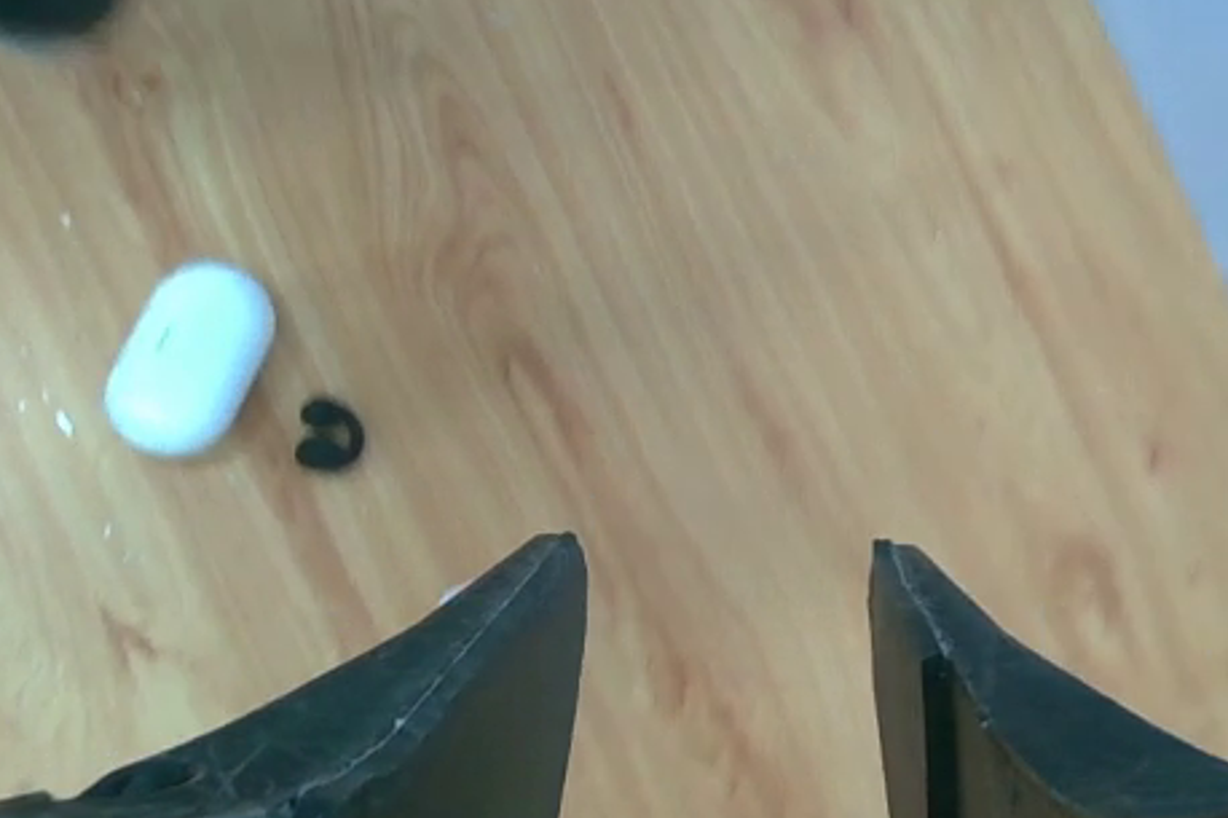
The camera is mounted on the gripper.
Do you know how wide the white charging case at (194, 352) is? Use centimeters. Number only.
3.9
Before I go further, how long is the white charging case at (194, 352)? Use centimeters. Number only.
6.6
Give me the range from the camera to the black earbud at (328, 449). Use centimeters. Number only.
39.6
